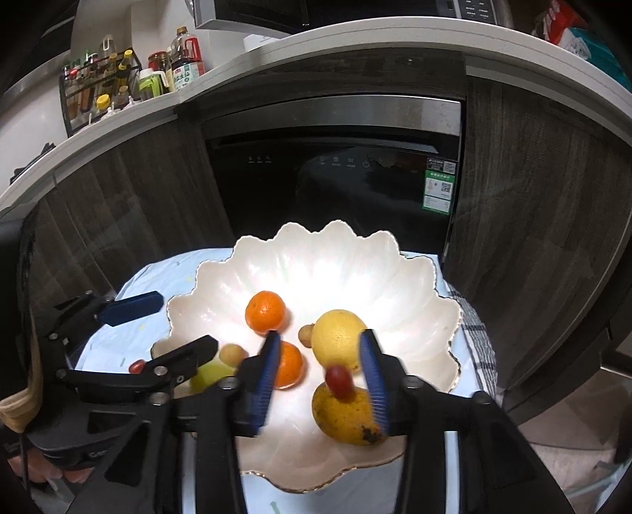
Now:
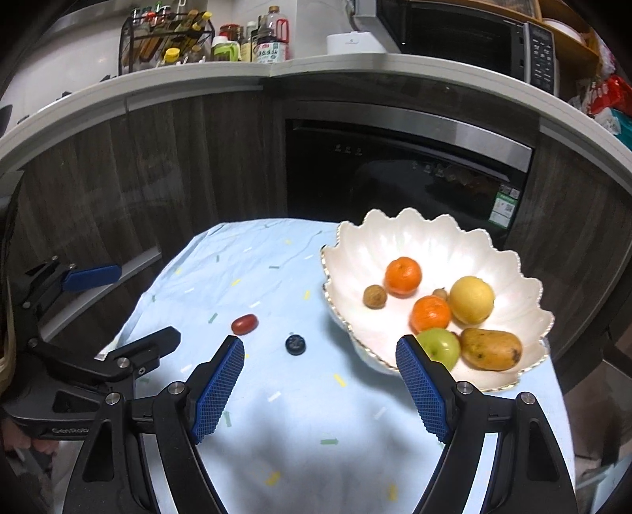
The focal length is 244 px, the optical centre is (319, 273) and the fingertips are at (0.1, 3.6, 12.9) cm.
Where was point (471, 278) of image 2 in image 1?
[333, 316]
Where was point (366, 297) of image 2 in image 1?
[222, 353]
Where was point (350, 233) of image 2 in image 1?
[211, 272]
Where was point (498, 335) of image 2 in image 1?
[349, 402]
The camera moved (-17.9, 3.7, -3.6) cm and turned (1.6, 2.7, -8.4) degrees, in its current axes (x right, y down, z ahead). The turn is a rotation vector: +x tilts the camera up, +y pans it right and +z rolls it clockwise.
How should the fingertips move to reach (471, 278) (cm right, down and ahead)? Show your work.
Match in image 1: (333, 316)
Lens distortion: too large to triangulate
Depth by eye ≈ 24.1 cm
Right of the camera ≈ 17.4 cm
Down from the camera ≈ 0.7 cm
Offset = (right, down, depth) - fingertips = (17.4, 0.7, 24.1) - (0.1, 3.6, 12.9) = (17.3, -2.9, 11.2) cm
Between the fingers? no
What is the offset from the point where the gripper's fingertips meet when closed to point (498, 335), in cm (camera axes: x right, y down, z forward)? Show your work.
Match in image 1: (349, 402)
Lens distortion: too large to triangulate
Depth by eye ≈ 19.2 cm
Right of the camera ≈ 18.0 cm
Down from the camera ≈ 6.3 cm
Offset = (right, down, depth) - fingertips = (18.0, 6.3, 19.2) - (0.1, 3.6, 12.9) = (17.9, 2.7, 6.3) cm
Between the fingers? no
